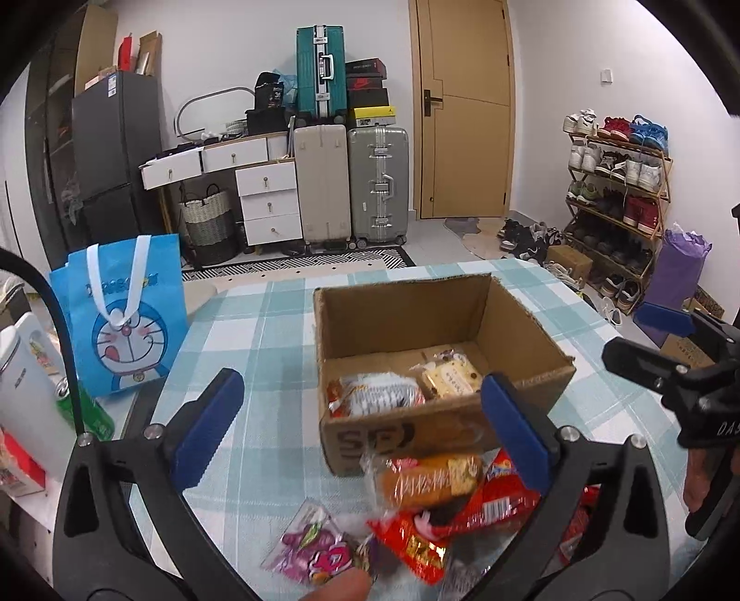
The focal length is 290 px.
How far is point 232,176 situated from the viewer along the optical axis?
210.8 cm

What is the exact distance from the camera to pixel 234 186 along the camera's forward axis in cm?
214.2

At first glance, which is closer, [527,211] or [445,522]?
[445,522]

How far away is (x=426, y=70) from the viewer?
90.00 inches

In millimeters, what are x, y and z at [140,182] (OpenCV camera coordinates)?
(-1835, -882, 1682)

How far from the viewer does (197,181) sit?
206.5 cm

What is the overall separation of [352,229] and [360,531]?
2.128 meters

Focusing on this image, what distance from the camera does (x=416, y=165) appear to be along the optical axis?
2.873 m

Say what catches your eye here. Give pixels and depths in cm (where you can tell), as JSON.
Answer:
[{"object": "checked bench", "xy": [258, 416], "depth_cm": 36.9}, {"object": "white-and-red bag", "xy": [374, 395]}, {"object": "pink packet", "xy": [319, 552]}, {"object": "clear cracker pack", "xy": [448, 373]}, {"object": "orange bread pack", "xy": [430, 478], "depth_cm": 19.8}, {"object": "open brown box", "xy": [444, 351]}]

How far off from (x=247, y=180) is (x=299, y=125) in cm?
54.3

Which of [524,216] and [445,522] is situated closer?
[445,522]

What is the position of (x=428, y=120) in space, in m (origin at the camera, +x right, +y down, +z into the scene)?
(0.693, -1.803, 2.612)

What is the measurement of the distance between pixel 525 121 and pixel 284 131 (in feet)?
9.325

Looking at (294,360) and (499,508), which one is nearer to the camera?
(499,508)

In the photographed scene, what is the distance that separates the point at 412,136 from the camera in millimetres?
2693

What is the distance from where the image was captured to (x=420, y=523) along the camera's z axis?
0.180m

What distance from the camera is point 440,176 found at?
299.0 cm

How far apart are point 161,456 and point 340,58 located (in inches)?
87.16
